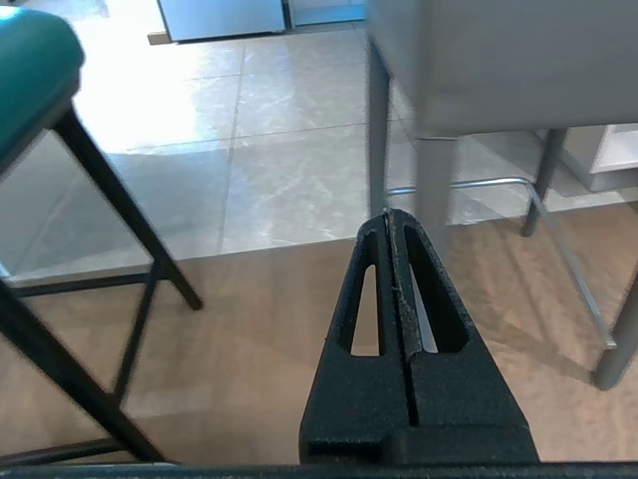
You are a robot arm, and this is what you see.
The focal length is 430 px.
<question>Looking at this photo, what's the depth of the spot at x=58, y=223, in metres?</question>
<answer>1.225 m</answer>
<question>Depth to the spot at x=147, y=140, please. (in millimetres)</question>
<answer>1547 mm</answer>
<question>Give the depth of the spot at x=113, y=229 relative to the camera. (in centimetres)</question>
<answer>118.5 cm</answer>
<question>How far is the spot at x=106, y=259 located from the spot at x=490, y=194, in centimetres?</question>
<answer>100.8 cm</answer>
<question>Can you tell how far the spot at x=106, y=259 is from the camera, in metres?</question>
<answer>1.098 m</answer>
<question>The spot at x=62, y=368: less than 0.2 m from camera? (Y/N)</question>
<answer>N</answer>
